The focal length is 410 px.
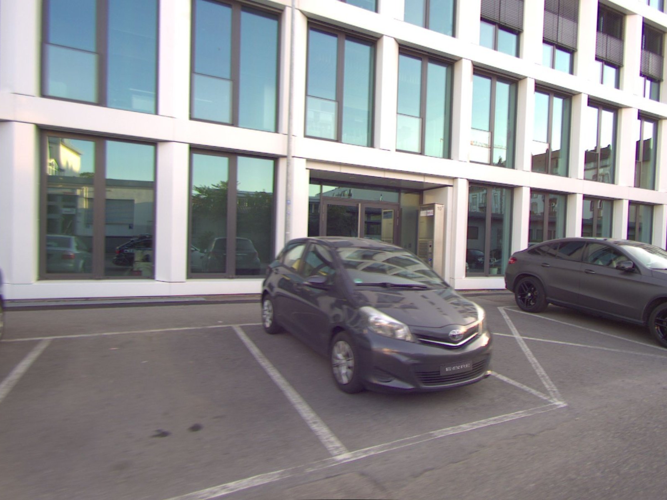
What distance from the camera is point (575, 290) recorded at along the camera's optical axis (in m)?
7.93

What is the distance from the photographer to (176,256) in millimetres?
9046

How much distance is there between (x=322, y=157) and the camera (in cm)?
1040

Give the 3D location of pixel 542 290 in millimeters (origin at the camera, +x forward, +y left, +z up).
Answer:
(8669, -4512, -831)

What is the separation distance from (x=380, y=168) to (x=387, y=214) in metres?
2.70

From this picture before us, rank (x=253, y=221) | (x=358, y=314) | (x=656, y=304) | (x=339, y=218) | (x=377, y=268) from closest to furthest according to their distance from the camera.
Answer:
(x=358, y=314), (x=377, y=268), (x=656, y=304), (x=253, y=221), (x=339, y=218)

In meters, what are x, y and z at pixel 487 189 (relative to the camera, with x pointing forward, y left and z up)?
(13.14, -5.02, 1.89)

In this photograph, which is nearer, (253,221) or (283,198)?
(283,198)

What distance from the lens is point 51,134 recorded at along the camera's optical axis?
8.41 m

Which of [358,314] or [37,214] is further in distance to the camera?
[37,214]

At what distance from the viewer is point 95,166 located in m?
8.70

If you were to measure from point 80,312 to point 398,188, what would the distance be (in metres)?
10.3

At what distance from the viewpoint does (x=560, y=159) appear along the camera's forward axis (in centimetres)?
1474

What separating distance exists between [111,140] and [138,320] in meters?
4.13

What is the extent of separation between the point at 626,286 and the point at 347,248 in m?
5.46

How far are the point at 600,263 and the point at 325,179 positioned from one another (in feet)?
23.7

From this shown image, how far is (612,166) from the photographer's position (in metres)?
15.6

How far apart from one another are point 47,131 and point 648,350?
37.4 ft

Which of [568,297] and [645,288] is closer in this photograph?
[645,288]

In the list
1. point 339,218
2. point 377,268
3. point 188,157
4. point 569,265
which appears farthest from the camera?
point 339,218

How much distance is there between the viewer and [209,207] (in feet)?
84.8

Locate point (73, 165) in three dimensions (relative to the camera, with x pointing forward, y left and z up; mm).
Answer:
(8571, 5250, 1644)

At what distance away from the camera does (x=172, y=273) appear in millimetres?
9033
